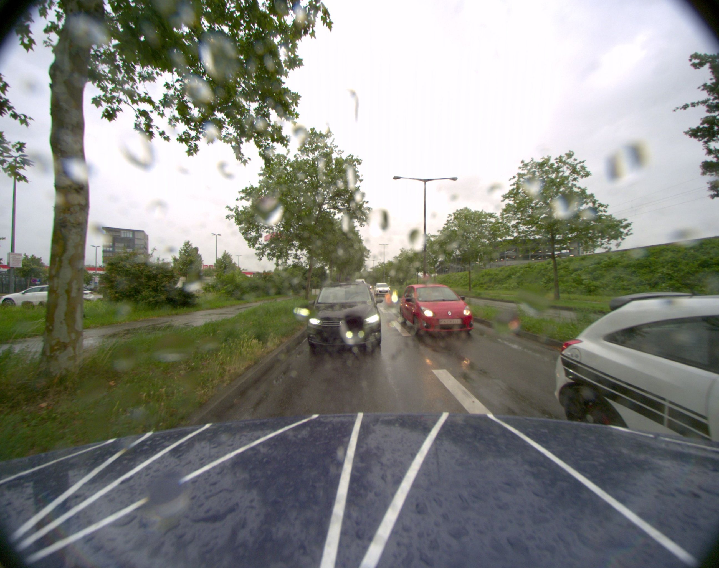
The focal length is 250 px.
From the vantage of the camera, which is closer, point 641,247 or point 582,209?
point 582,209

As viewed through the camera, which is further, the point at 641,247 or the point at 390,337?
the point at 641,247

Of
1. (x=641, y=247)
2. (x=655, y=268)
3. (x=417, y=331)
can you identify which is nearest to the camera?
(x=417, y=331)

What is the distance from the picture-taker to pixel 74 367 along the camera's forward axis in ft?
10.6

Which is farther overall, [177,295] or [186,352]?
[177,295]

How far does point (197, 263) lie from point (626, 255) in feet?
159

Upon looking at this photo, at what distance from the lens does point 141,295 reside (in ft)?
43.0

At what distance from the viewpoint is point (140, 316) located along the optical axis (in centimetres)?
1194

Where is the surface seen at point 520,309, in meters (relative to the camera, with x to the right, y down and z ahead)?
(6.00, 0.84, 9.49)

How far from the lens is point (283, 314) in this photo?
1138 centimetres

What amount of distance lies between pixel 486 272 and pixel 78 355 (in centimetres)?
6838

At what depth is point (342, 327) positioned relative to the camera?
5543mm

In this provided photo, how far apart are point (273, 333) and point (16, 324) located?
9981mm

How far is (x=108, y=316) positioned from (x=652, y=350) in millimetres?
16613

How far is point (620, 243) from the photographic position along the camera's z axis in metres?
17.4

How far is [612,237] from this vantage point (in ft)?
51.3

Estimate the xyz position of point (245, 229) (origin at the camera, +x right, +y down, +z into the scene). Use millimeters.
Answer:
(-6398, -3175, 13941)

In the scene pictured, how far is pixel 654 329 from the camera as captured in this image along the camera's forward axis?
1.90 meters

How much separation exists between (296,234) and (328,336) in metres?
12.3

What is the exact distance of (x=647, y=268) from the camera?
25.6 metres

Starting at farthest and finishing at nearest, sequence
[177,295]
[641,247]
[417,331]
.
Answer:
[641,247]
[177,295]
[417,331]

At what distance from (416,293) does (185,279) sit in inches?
1200

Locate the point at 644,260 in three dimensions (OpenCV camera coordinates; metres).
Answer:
(29.72, -2.79, 26.48)
